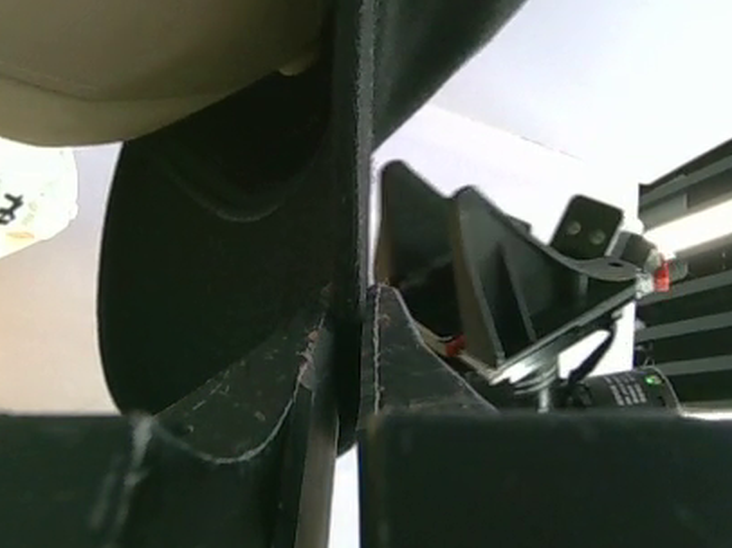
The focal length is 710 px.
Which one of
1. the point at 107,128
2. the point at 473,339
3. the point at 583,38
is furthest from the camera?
the point at 583,38

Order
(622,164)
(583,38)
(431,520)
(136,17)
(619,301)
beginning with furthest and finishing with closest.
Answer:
(622,164) > (583,38) > (619,301) > (136,17) > (431,520)

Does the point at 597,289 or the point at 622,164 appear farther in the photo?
the point at 622,164

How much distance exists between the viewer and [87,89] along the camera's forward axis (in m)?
0.164

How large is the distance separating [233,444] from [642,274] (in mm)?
354

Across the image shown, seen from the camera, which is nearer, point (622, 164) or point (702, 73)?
point (702, 73)

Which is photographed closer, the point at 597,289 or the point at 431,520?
the point at 431,520

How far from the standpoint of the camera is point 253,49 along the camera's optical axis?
0.181 m

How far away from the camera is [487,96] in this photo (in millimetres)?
1026

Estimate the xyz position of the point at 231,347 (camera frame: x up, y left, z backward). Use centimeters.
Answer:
(-2.0, 3.7, -20.1)

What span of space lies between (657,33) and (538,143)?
1.049ft

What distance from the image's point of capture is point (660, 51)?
859 mm

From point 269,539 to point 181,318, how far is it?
15.3 cm

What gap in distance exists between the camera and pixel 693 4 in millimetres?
774

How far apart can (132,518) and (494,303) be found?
296 millimetres

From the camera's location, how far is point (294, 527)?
0.075m

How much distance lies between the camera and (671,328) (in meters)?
2.565

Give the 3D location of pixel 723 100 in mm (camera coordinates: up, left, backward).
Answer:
(236, -486, -930)

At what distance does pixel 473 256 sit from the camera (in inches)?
12.24

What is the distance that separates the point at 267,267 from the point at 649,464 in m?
0.167

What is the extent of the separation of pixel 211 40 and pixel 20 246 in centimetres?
62.1

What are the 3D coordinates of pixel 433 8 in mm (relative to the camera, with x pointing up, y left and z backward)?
(63, -16, -162)

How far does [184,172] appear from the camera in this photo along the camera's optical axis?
22.1 cm
